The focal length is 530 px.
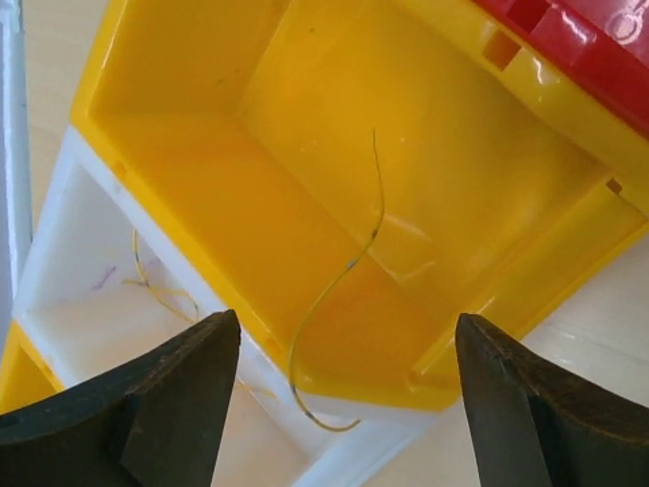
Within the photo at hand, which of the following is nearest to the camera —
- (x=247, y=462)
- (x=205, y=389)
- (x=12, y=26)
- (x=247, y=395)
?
(x=205, y=389)

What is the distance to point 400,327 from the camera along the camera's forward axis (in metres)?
0.211

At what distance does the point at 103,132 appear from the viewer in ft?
0.671

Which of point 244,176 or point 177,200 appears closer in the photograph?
point 177,200

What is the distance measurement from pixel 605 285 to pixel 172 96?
187 millimetres

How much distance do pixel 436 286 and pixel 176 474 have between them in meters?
0.142

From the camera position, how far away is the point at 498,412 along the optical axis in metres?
0.101

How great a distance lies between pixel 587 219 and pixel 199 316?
0.731 ft

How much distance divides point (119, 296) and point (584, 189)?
0.822 feet

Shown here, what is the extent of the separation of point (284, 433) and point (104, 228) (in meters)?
0.143

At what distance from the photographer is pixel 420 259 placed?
22.3 cm

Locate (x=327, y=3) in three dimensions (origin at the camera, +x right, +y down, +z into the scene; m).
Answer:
(0.001, -0.100, 0.223)

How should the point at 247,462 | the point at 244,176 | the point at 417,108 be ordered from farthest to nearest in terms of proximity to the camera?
the point at 247,462
the point at 244,176
the point at 417,108

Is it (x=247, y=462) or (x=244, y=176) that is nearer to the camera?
(x=244, y=176)

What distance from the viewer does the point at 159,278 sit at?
0.319m

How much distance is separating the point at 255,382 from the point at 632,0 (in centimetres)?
24.5

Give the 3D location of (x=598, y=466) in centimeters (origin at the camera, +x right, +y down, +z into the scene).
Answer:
(3.1, 2.5, 5.7)

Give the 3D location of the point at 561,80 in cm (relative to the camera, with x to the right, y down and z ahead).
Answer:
(5.2, -3.6, 11.3)

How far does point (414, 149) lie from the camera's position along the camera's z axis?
214 mm

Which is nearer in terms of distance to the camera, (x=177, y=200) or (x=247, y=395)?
(x=177, y=200)

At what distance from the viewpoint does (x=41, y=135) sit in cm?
37.1

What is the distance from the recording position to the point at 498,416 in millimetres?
101

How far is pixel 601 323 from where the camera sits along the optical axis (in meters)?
0.189
